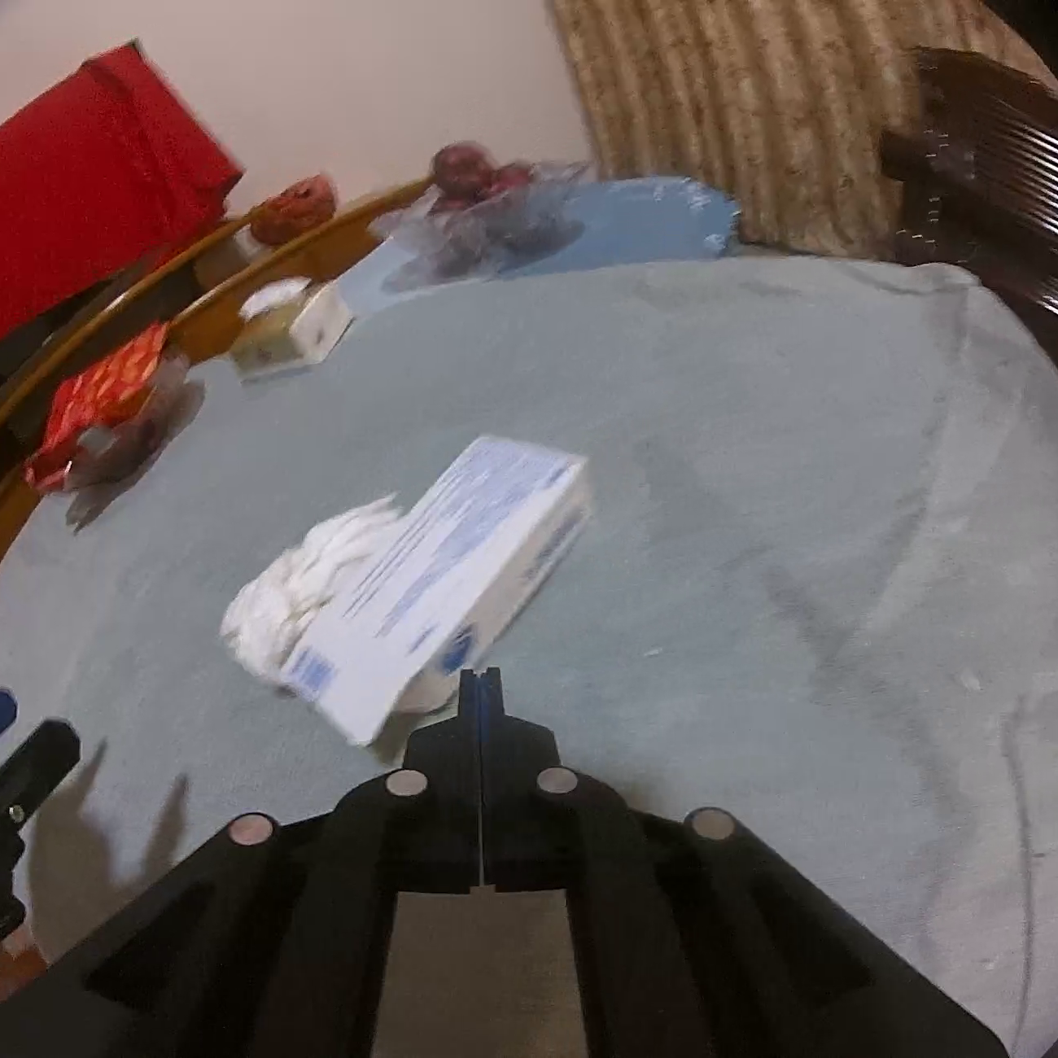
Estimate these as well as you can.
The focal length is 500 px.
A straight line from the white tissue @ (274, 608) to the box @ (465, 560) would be 8.4 cm long.
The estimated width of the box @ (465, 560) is 5.5 cm.
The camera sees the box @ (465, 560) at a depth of 17.2 cm.
